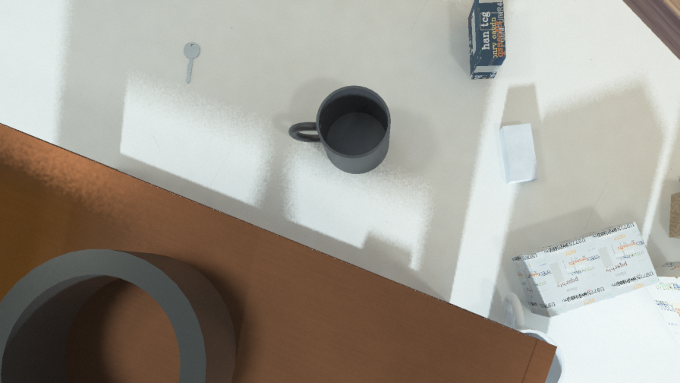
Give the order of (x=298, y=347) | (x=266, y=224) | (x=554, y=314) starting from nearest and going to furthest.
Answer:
(x=298, y=347) → (x=554, y=314) → (x=266, y=224)

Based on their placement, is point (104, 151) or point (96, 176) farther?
point (104, 151)

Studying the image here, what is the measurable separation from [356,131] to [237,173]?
0.158m

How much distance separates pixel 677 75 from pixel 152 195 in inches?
26.05

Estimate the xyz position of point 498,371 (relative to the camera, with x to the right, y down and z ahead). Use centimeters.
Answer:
(7.5, 8.5, 26.5)

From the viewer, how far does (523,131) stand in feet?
2.187

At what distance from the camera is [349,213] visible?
689 millimetres

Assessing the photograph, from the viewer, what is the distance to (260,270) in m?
0.279

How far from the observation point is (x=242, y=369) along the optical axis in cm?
27.3

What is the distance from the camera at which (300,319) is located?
0.275 m

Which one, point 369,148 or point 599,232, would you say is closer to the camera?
point 599,232

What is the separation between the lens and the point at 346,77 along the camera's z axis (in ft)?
2.345

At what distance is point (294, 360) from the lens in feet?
0.892

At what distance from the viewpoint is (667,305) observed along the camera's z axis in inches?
24.41

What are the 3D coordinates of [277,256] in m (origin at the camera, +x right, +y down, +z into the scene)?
(-0.031, 0.032, 0.280)

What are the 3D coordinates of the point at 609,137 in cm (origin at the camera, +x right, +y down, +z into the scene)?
(32.7, -6.6, 68.1)

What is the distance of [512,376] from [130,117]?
2.001 feet

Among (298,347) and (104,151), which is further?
(104,151)

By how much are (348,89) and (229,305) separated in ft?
1.253

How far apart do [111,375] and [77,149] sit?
52.4 centimetres

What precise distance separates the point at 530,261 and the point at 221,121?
408 millimetres

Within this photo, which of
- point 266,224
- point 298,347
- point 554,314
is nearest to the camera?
point 298,347

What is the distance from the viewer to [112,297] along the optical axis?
282 mm
